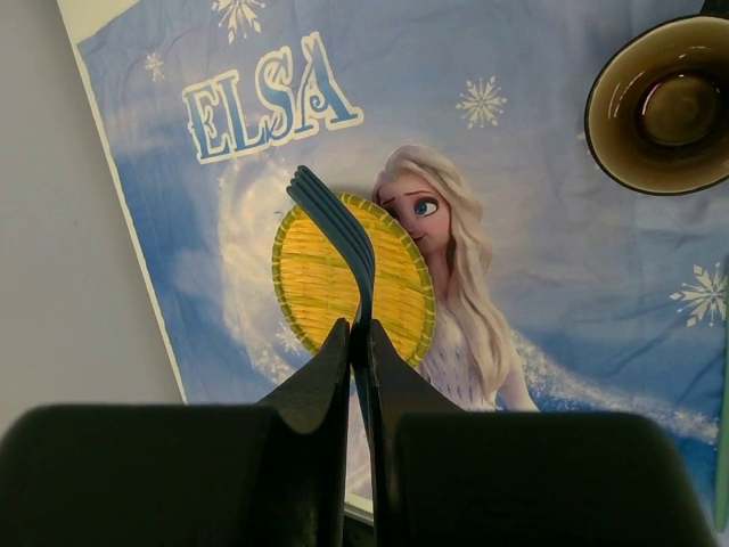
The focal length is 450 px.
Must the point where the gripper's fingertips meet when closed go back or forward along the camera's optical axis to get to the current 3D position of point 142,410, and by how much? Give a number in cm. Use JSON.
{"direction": "back", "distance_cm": 11.6}

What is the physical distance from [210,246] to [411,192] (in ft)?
0.925

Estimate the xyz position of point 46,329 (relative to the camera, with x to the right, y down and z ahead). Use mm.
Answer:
(-424, 75, 585)

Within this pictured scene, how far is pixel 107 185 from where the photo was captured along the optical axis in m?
0.627

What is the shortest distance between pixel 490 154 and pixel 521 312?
0.372ft

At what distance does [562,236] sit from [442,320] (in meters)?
0.122

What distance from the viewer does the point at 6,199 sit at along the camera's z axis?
54.9 centimetres

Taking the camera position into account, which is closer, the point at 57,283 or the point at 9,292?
the point at 9,292

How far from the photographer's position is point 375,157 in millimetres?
355

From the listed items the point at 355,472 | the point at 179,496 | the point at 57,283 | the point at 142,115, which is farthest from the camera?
the point at 57,283

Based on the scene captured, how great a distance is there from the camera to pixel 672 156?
22.7 centimetres

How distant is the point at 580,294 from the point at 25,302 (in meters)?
0.641

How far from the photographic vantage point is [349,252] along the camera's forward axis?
12.1 centimetres

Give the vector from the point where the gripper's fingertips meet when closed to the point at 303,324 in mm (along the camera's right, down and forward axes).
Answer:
(-60, 33, 299)

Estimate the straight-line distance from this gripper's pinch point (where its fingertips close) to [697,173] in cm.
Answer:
16.3

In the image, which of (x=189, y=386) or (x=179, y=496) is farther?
(x=189, y=386)

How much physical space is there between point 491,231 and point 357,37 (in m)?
0.176

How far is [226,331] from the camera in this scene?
1.840 ft

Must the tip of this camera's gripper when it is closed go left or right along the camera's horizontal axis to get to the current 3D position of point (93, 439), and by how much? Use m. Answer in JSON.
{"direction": "left", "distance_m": 0.017}

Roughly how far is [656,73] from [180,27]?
16.65 inches

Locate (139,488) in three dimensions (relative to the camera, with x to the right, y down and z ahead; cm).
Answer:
(-1.5, 1.5, 3.0)

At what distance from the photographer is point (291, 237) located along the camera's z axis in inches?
16.52

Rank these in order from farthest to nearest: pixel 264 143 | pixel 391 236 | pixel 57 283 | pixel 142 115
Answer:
pixel 57 283 → pixel 142 115 → pixel 264 143 → pixel 391 236

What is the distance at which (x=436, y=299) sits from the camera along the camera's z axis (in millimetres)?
362

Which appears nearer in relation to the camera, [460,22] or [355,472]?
[355,472]

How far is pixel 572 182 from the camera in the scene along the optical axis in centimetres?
27.3

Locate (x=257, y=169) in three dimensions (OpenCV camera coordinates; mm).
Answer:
(-106, -102, 437)
